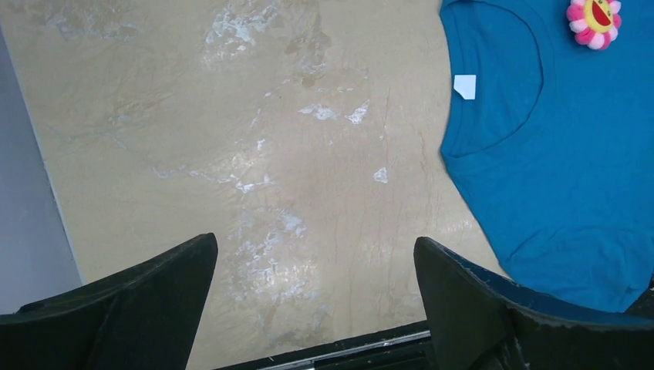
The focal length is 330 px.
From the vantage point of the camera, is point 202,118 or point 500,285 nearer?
point 500,285

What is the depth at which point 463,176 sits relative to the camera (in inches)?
14.65

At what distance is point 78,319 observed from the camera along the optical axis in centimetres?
6.6

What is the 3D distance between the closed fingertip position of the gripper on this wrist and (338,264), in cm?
23.7

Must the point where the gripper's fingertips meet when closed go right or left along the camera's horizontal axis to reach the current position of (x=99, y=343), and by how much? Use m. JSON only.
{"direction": "left", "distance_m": 0.044}

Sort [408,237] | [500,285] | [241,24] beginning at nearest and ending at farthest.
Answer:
[500,285]
[241,24]
[408,237]

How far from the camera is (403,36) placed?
1.150 feet

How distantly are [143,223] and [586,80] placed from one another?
0.512 meters

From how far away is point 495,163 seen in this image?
37.3 cm

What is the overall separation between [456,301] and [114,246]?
14.69 inches

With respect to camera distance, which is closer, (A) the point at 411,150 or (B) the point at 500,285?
(B) the point at 500,285

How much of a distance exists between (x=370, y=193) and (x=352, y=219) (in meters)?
0.034

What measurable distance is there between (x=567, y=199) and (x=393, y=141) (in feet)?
0.715

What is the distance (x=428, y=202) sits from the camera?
37.5cm

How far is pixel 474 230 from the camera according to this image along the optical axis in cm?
38.3

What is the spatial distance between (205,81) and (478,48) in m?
0.291

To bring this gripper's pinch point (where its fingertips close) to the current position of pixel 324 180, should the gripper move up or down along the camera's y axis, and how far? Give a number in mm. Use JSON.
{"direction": "up", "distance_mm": 31}

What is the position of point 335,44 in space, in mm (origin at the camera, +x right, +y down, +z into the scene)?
(4, -148, 346)

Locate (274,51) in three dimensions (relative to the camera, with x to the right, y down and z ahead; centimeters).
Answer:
(-5.8, -13.9, 34.2)

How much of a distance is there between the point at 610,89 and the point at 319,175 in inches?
13.51

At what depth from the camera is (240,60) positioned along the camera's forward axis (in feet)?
1.118

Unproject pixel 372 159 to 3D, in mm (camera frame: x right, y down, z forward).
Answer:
(45, -29, 364)

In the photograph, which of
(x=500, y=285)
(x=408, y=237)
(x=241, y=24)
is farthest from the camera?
(x=408, y=237)

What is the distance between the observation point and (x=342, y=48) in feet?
1.139

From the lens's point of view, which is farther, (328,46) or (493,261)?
(493,261)

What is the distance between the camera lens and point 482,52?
0.356m

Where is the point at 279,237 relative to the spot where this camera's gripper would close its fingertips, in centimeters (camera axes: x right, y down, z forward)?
(-5.0, 3.2, 21.9)
